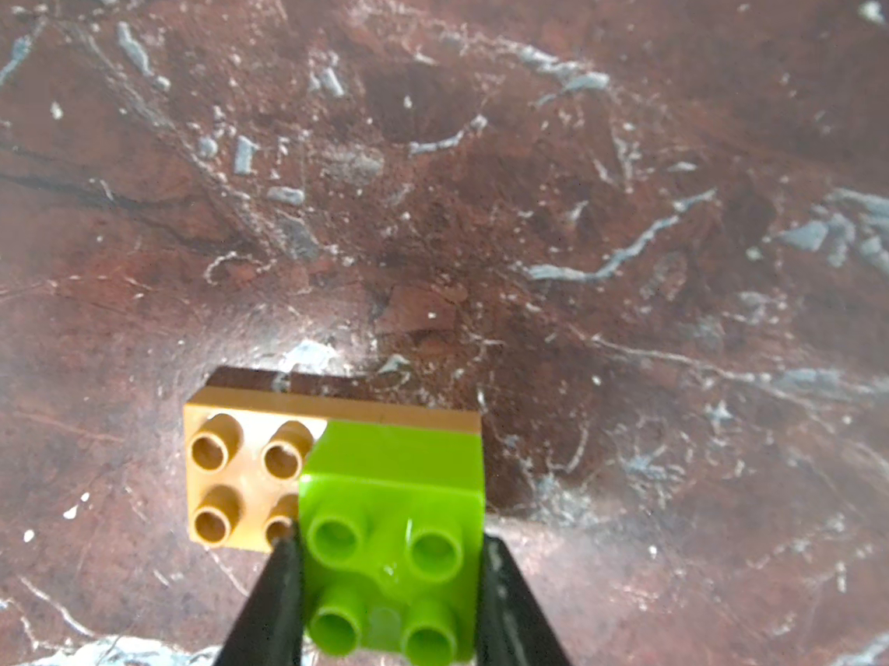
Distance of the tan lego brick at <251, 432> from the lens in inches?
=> 4.3 inches
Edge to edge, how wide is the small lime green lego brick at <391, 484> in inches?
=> 1.1 inches
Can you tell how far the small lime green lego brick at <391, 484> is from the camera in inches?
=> 3.5 inches
